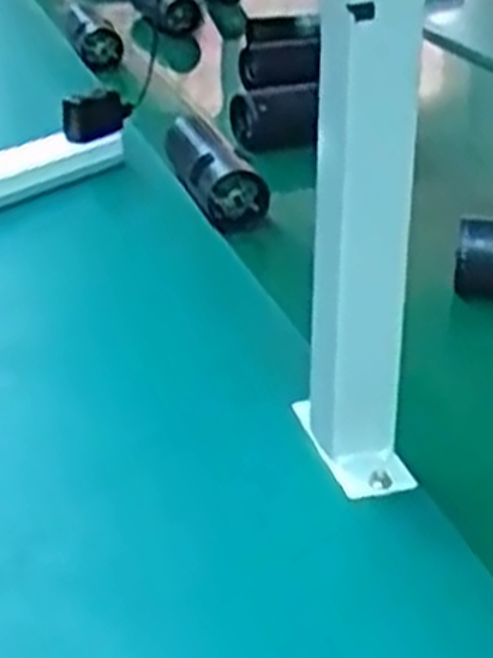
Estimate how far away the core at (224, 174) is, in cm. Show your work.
Endpoints: (174, 120), (257, 221)
Real span ≈ 11.6 cm
Span in the image = √((257 - 174)² + (221 - 120)²) = 131 px
Focal length ≈ 1110 px
Depth = focal length · real span / span in the image = 1110 · 11.6 / 131 = 98.3 cm
